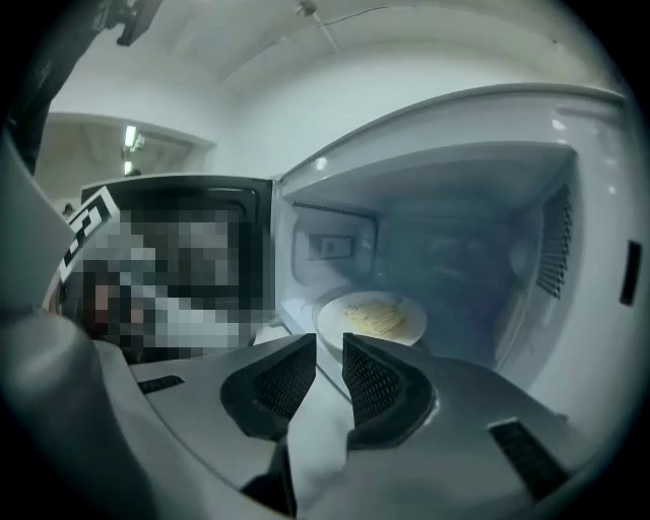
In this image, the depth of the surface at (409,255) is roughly 32.4 cm.
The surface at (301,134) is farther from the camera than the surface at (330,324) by 110.1 cm.
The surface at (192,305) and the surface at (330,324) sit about 22.6 cm from each other.
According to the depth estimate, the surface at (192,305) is 20.0 cm from the camera.
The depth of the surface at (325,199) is 23.7 cm.
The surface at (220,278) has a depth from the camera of 22.4 cm.
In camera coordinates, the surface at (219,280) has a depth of 22.4 cm.
